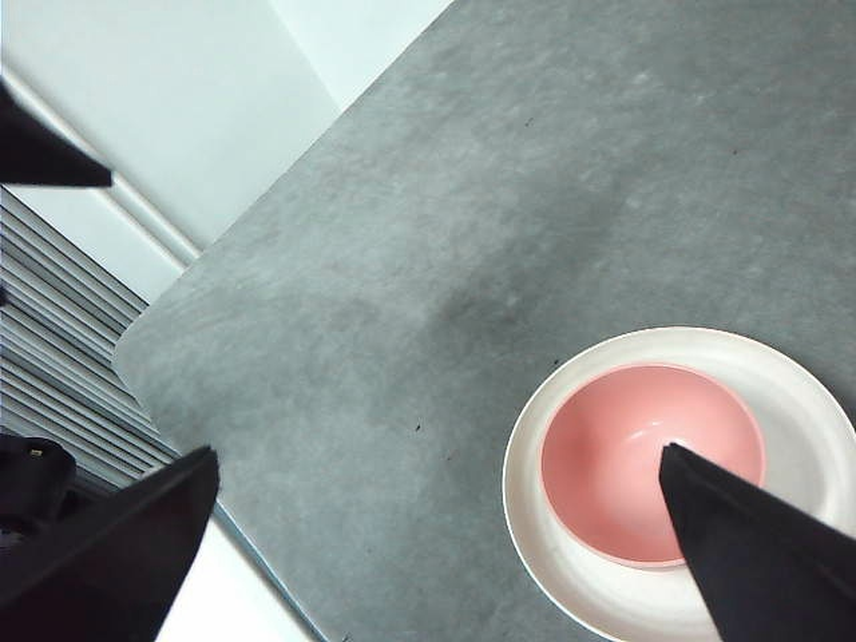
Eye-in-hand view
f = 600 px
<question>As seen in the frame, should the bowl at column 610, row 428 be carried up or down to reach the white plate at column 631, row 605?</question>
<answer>Down</answer>
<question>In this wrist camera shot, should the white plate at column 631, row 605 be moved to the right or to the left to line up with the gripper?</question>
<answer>Left</answer>
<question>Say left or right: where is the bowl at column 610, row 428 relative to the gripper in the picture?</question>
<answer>Right</answer>
